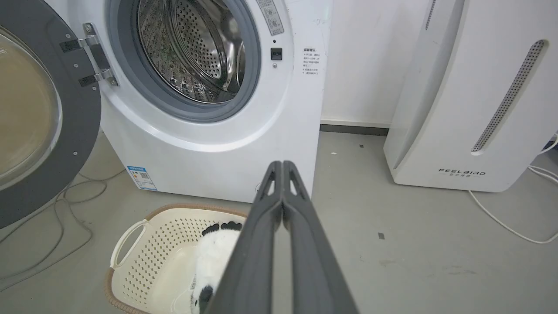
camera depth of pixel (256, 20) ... 38.6 cm
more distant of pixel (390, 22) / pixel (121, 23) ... pixel (390, 22)
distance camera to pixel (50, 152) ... 41.0 cm
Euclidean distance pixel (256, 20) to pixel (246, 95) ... 15.0 cm
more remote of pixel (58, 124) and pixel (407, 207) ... pixel (407, 207)
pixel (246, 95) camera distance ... 48.1 cm
